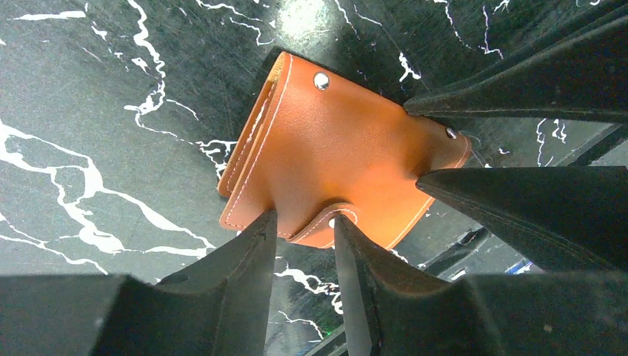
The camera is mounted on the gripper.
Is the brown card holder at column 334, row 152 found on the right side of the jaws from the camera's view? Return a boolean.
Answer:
True
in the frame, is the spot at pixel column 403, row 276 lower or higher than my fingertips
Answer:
Lower.
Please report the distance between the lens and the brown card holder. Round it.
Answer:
About 5 in.
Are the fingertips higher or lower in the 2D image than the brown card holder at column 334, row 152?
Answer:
Lower.
